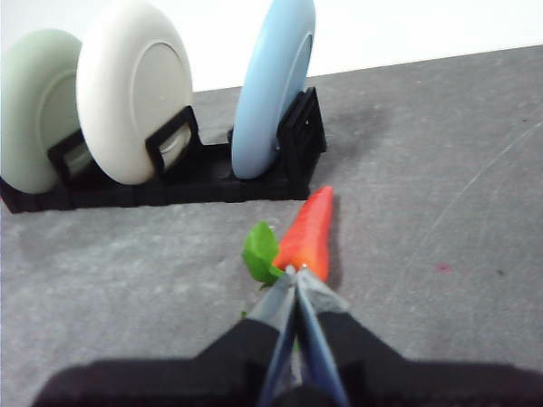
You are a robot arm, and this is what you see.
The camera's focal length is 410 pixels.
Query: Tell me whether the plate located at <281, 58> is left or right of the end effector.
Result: Left.
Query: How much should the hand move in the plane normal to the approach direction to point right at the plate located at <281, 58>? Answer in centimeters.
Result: 1 centimeter left, 6 centimeters up.
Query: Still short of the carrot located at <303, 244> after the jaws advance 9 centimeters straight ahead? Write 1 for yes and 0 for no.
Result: 1
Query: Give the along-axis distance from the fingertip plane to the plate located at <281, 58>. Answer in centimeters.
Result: Approx. 24 centimeters.
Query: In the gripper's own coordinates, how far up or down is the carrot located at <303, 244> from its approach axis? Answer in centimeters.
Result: 6 centimeters down.
